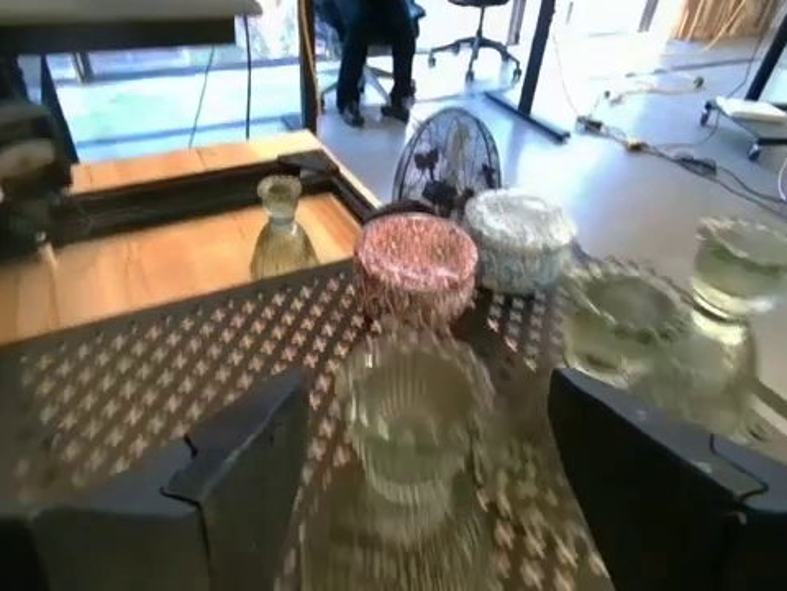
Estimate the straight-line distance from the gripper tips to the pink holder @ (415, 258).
5.9 in

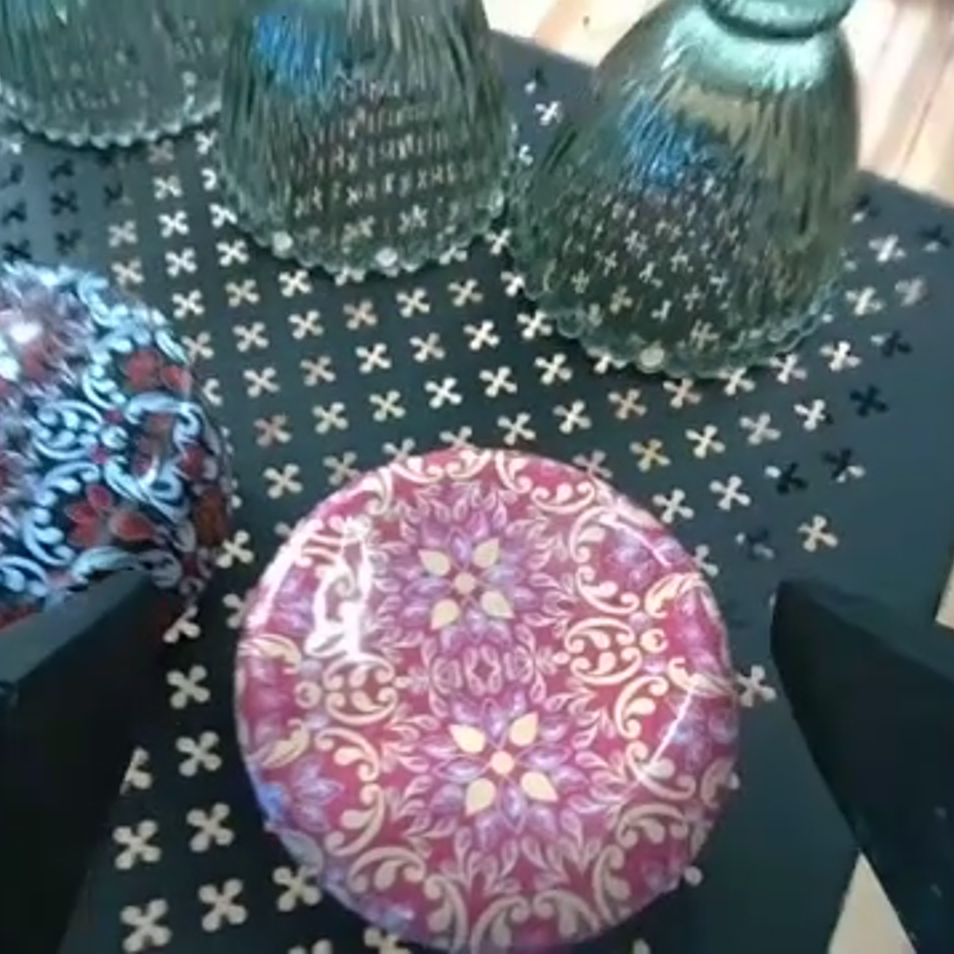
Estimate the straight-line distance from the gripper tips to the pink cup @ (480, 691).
0.5 in

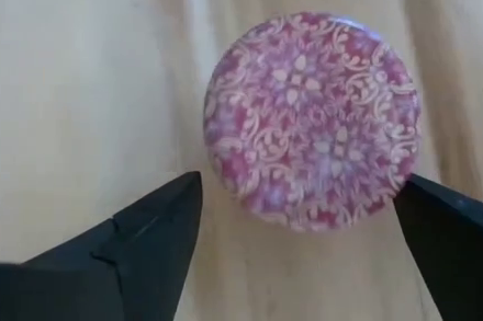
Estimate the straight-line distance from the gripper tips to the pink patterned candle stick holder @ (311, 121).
1.1 in

